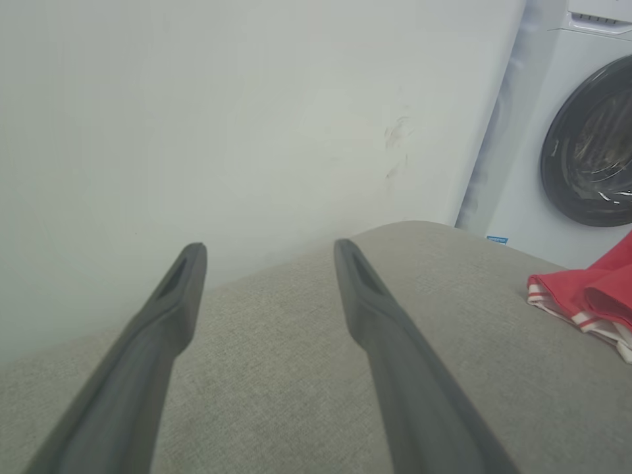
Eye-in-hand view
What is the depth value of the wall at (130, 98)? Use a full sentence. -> The camera sees the wall at (130, 98) at a depth of 0.326 m.
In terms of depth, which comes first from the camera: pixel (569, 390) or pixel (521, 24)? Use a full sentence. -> When pixel (569, 390) and pixel (521, 24) are compared by distance to the camera, the closer is pixel (569, 390).
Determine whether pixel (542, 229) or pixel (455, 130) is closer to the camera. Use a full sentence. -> Between pixel (542, 229) and pixel (455, 130), the lens is nearest to pixel (455, 130).
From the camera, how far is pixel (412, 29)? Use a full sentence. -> Seen from the camera, pixel (412, 29) lies at a depth of 0.613 m.
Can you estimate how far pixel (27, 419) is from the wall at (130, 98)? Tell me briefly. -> Straight-line distance, the wall at (130, 98) to pixel (27, 419): 0.303 m.
